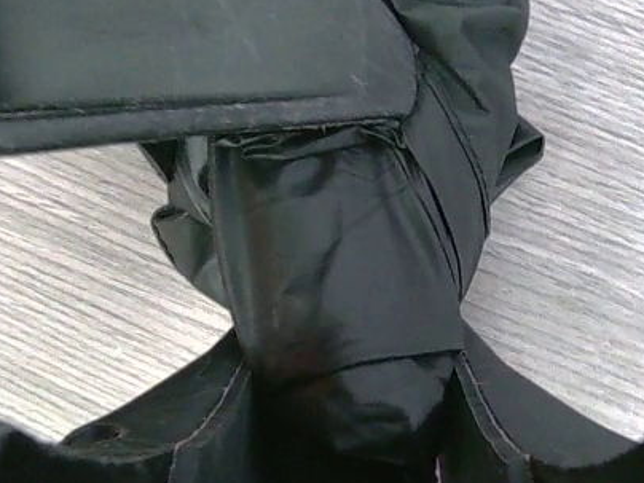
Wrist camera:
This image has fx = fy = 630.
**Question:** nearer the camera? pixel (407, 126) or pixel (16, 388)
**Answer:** pixel (407, 126)

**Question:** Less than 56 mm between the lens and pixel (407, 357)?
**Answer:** nope

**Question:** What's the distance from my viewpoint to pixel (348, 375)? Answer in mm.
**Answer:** 100 mm

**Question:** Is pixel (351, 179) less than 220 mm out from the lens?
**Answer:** yep

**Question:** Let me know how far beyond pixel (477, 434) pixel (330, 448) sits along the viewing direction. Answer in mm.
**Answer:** 24 mm

